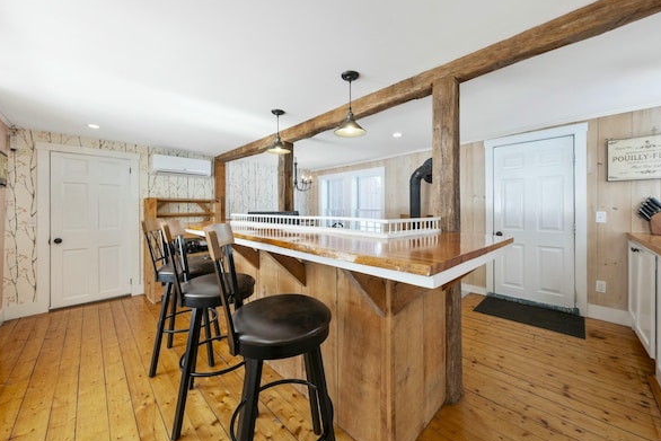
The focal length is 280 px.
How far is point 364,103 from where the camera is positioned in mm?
2428

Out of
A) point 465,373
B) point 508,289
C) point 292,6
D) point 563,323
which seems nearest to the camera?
point 292,6

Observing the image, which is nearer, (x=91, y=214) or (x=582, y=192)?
(x=582, y=192)

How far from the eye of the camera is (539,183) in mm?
3300

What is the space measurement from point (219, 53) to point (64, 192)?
322cm

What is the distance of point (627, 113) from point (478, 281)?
7.97 ft

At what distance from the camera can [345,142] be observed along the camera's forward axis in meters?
4.16

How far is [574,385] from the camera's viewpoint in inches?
74.9

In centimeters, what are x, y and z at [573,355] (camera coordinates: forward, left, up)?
(227, -201, -111)

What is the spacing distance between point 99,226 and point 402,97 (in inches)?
163

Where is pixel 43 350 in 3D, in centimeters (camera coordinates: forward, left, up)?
(247, 250, -113)

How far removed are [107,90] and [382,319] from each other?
2.80 meters

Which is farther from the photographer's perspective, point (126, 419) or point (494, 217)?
point (494, 217)

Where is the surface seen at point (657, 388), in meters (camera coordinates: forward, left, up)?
(1.81, -2.16, -1.11)

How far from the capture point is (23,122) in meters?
3.08

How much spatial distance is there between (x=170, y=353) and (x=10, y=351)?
1.42 meters

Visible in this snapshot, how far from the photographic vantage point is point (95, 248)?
3.77 meters

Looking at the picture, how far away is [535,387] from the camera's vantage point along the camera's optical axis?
1888mm

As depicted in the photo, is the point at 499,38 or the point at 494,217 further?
the point at 494,217

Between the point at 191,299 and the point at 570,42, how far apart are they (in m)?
2.45

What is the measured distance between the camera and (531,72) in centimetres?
206

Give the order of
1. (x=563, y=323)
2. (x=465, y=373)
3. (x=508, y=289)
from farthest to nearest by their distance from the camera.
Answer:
(x=508, y=289) > (x=563, y=323) > (x=465, y=373)

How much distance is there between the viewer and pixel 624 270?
282 centimetres
